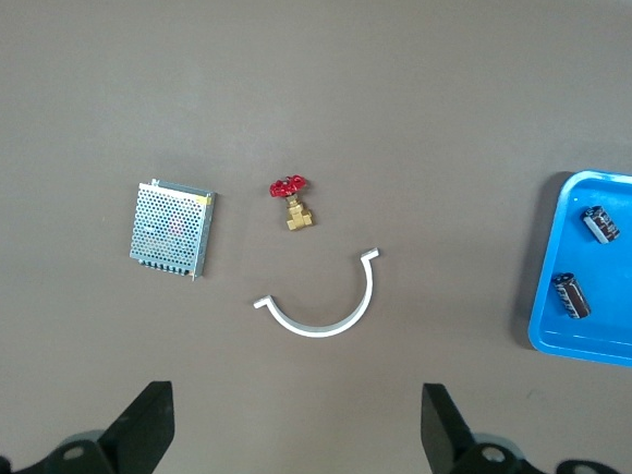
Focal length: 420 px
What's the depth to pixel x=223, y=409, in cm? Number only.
67.4
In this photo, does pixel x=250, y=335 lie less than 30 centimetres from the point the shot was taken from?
no
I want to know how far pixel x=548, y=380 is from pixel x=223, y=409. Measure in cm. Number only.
50.9
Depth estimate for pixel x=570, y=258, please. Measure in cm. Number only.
60.3
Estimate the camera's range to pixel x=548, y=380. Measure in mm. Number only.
630
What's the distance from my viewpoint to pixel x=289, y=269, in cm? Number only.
63.7
